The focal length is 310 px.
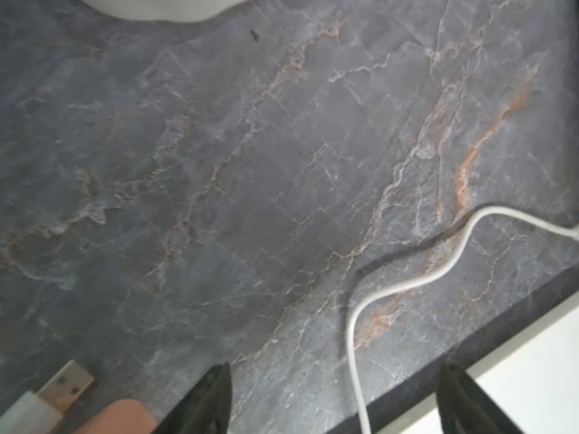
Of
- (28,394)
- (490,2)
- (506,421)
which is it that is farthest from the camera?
(490,2)

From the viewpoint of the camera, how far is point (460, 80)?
5.92 inches

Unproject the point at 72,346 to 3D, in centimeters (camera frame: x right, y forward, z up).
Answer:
(-7.9, 13.3, -4.5)

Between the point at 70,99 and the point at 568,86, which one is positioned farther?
the point at 568,86

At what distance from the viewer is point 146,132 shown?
0.448 feet

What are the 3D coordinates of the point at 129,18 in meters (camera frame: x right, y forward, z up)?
(-0.062, 0.131, 0.074)

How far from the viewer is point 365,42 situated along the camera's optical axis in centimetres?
14.6

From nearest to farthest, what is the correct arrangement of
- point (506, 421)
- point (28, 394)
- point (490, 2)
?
1. point (506, 421)
2. point (28, 394)
3. point (490, 2)

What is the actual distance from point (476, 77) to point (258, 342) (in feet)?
0.534

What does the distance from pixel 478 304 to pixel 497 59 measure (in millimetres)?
123

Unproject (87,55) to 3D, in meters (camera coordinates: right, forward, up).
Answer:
(-0.079, 0.135, 0.061)

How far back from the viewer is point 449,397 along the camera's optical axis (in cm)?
8.4

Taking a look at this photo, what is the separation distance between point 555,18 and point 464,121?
88 mm

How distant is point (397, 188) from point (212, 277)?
0.297ft

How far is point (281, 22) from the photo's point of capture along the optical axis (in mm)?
143

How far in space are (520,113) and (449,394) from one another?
146mm

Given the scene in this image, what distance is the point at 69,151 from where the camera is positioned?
13.4 cm

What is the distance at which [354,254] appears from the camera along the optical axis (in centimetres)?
14.3

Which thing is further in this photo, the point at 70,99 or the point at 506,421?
the point at 70,99

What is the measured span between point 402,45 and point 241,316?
0.142 meters

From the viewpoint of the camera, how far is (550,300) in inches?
5.96

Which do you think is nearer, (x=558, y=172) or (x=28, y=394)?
(x=28, y=394)

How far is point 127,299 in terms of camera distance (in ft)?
0.441
